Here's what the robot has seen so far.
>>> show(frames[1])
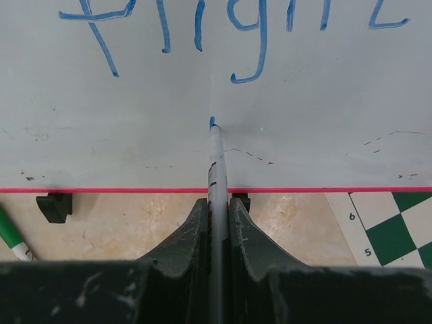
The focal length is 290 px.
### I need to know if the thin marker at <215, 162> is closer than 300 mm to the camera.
yes

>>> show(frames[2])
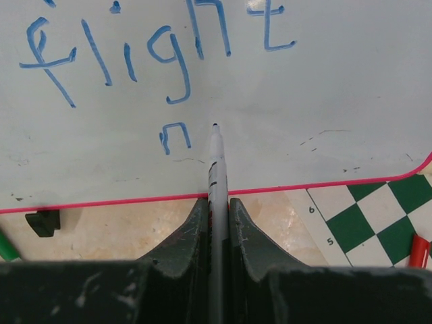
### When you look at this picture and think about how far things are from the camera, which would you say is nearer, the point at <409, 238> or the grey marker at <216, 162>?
the grey marker at <216, 162>

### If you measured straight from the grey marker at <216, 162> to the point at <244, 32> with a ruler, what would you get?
approximately 76 mm

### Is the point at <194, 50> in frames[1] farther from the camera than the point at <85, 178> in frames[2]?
no

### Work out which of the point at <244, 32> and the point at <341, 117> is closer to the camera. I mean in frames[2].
the point at <244, 32>

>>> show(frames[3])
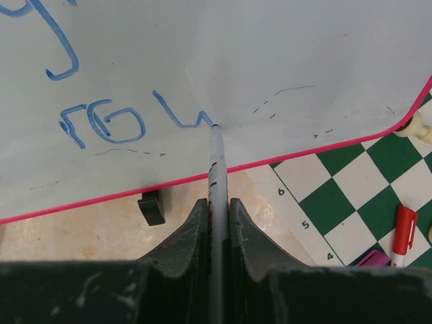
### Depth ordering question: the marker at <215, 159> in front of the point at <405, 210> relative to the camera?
yes

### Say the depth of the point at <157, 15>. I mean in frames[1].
approximately 133 mm

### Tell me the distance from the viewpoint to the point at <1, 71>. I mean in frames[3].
approximately 129 mm

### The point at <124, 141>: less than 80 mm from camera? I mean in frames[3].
no

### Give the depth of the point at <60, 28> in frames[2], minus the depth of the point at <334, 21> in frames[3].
22 mm

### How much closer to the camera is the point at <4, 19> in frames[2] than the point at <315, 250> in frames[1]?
107 mm

